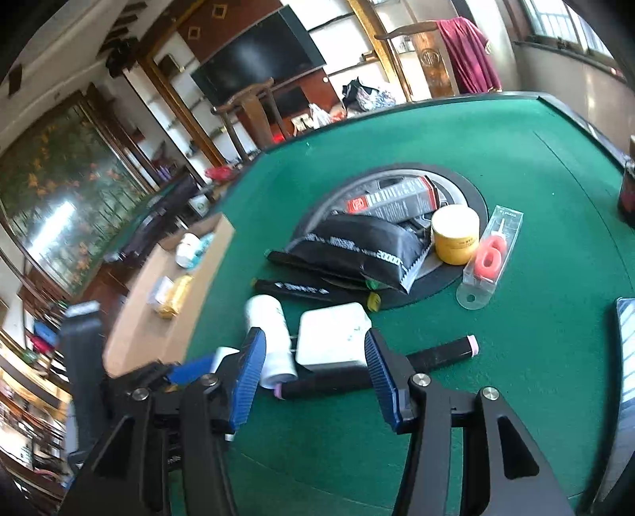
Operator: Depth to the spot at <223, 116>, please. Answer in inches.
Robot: 32.2
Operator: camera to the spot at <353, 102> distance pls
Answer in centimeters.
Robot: 156.4
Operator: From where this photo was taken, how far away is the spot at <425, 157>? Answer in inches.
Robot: 11.9
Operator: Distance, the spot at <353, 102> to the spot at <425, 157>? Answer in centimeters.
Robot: 170.1
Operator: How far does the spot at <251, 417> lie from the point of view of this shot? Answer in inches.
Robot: 6.9
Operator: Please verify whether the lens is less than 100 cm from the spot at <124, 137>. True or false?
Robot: False
